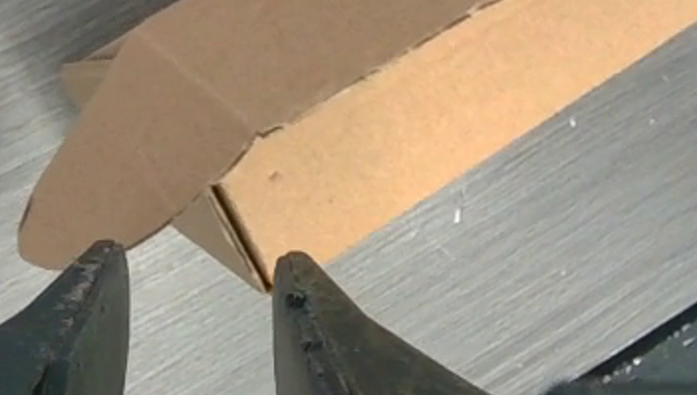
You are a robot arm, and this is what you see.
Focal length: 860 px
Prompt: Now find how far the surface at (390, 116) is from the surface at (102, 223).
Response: about 7.6 cm

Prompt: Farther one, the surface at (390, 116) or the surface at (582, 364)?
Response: the surface at (582, 364)

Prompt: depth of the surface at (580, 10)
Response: about 22.5 cm

